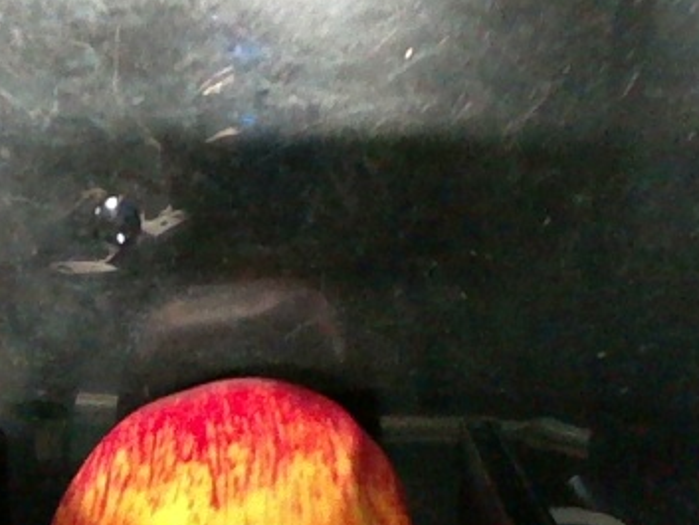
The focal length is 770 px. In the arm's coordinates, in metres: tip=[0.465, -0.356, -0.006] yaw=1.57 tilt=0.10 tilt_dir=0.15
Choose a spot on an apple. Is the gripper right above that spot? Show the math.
Apple: pixel (232, 508)
Going straight down, the gripper lands at: (237, 438)
Offset right in the picture ≈ 0.002 m
Offset up in the picture ≈ 0.018 m (as if seen from straight overhead; perspective puts the point's pixel below the landing spot)
Picture right, in the arm's axes = (cos(yaw), sin(yaw)) = (cos(1.57), sin(1.57)) = (0.001, 1.000)
Picture up, in the arm's axes = (-sin(yaw), cos(yaw)) = (-1.000, 0.001)
Move = offset right × picture right + offset up × picture up = 0.002 × (0.001, 1.000) + 0.018 × (-1.000, 0.001) = (-0.018, 0.002) m
New position = tip + move = (0.465, -0.356) + (-0.018, 0.002) = (0.447, -0.354) m
Length of the move = √((-0.018)² + 0.002²) = 0.018 m
Lined up (within 0.02 m)? 0.018 < 0.02, so yes
